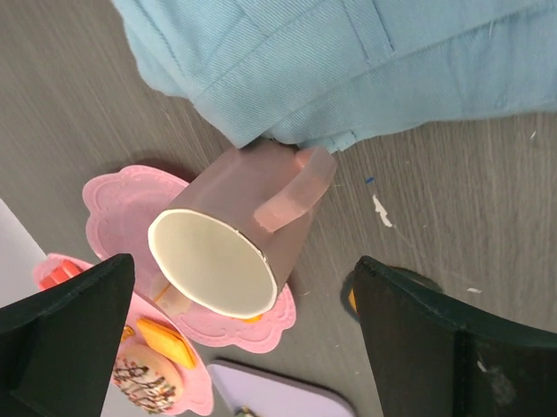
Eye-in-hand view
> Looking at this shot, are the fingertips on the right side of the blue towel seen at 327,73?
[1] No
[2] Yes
[1] No
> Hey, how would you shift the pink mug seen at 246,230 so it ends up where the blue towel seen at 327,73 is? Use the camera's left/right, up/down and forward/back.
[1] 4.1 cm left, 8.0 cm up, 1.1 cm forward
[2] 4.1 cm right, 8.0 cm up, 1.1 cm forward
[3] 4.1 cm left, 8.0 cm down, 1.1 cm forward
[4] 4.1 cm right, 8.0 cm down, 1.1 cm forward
[2] 4.1 cm right, 8.0 cm up, 1.1 cm forward
